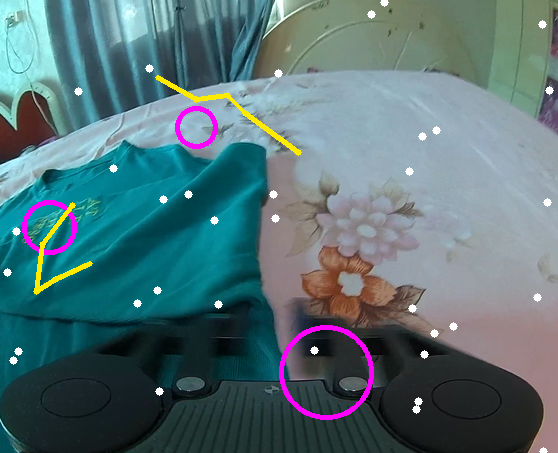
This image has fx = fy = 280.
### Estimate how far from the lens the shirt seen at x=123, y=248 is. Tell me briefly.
Somewhere near 7.5 inches.

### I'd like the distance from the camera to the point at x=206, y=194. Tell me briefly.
The depth is 9.1 inches.

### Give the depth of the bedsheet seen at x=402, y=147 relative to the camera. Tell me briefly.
Roughly 11.7 inches from the viewpoint.

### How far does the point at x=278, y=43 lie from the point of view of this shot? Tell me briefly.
52.1 inches.

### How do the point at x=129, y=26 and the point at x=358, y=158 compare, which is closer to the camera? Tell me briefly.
Pretty sure it's the point at x=358, y=158.

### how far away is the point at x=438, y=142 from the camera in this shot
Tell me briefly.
I'd estimate 12.1 inches.

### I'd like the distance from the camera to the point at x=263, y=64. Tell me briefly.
The point at x=263, y=64 sits about 54.7 inches away.

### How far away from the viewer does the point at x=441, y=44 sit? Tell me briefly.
Roughly 55.4 inches.

